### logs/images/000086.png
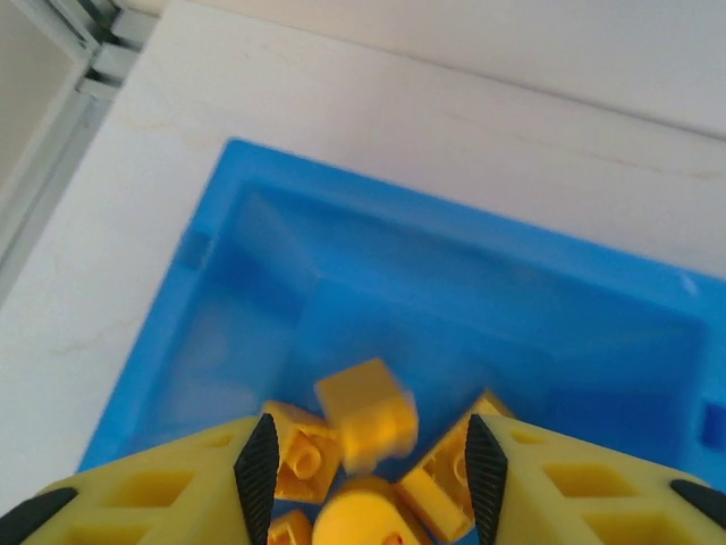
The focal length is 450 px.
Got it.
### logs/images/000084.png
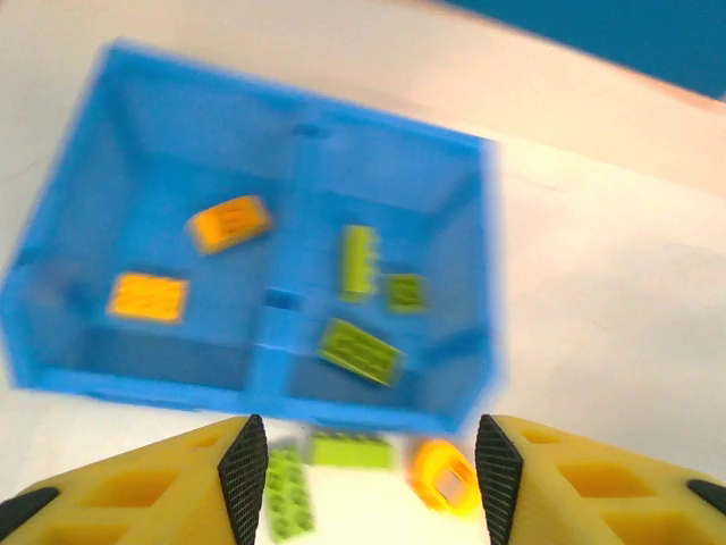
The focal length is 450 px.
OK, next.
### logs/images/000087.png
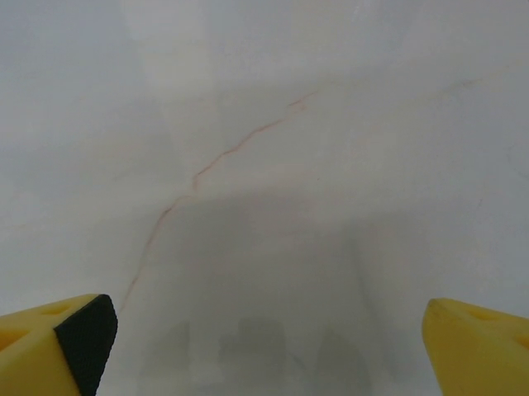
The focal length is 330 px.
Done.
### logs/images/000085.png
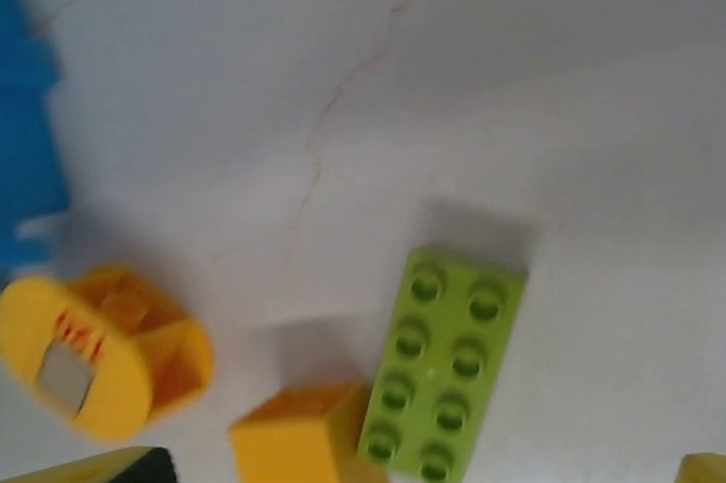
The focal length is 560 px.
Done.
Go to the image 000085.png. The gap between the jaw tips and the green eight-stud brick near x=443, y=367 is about 5.7 cm.
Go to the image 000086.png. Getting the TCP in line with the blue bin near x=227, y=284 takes 4.5 cm to the left and 0.7 cm up.
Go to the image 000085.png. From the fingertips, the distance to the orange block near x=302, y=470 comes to 7.0 cm.
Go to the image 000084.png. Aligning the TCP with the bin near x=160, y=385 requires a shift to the left.
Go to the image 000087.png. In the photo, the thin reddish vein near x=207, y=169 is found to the left of the gripper.
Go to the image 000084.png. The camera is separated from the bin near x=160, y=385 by 29.6 cm.
